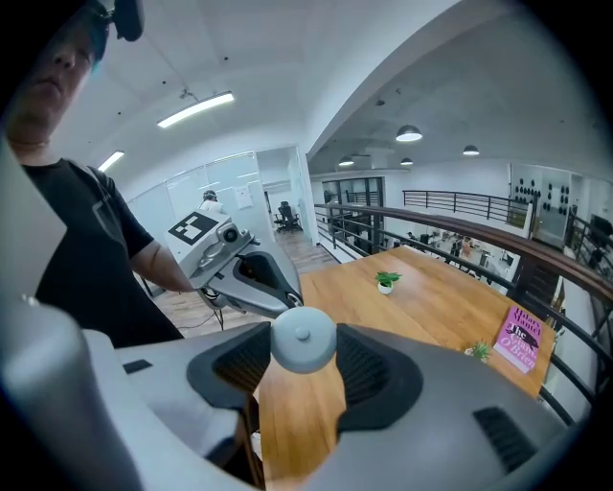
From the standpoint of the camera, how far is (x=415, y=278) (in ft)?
1.969

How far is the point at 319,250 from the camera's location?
130.44 inches

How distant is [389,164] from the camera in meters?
4.834

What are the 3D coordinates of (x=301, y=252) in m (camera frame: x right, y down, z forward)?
(-0.116, 0.018, 3.391)

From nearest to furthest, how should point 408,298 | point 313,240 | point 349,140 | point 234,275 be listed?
point 234,275
point 408,298
point 313,240
point 349,140

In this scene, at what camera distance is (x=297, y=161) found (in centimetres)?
289.4

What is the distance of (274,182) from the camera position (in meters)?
5.008

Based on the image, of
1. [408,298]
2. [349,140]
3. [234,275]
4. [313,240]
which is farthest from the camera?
[349,140]

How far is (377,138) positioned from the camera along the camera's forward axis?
444.2 cm

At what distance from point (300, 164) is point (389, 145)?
4.556m

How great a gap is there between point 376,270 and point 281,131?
10.707 feet

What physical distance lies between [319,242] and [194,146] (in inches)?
141.87

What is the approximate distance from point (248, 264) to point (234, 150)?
3.417 metres

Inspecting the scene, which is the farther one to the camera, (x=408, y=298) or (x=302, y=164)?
(x=302, y=164)

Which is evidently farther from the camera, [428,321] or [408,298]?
[408,298]

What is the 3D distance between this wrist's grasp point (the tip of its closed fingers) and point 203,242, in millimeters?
141

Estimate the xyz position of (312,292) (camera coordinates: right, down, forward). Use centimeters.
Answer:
(3.1, 19.1, 67.8)

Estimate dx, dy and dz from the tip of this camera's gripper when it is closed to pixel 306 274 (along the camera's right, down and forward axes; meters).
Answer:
(0.012, 0.079, 0.725)

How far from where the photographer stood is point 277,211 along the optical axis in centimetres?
564.0

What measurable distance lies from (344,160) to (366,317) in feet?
17.004

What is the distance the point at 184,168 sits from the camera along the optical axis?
231.5 centimetres

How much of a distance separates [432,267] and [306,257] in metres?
2.551

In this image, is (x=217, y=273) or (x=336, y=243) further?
(x=336, y=243)

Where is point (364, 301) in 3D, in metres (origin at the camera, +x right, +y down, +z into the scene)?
(0.238, 0.203, 0.553)

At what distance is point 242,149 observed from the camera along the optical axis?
8.144ft

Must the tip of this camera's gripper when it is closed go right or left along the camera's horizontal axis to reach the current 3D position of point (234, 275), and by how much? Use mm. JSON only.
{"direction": "left", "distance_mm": 73}

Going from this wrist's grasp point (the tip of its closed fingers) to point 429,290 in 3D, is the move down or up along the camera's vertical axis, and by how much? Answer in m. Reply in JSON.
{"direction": "down", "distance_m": 0.112}
